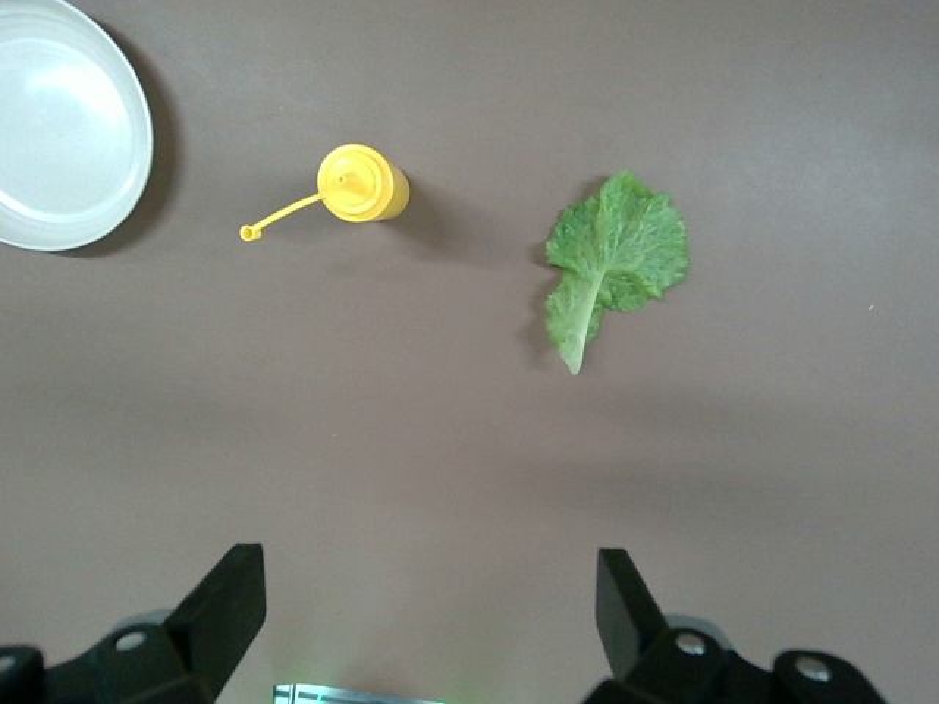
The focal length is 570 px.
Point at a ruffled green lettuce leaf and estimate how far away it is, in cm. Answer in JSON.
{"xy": [614, 263], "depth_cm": 48.8}
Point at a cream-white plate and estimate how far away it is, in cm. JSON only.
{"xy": [59, 126], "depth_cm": 47.0}
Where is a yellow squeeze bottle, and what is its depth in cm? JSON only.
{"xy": [361, 185], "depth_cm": 34.6}
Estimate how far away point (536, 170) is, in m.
0.492
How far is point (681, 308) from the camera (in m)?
0.522
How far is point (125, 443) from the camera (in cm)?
54.4
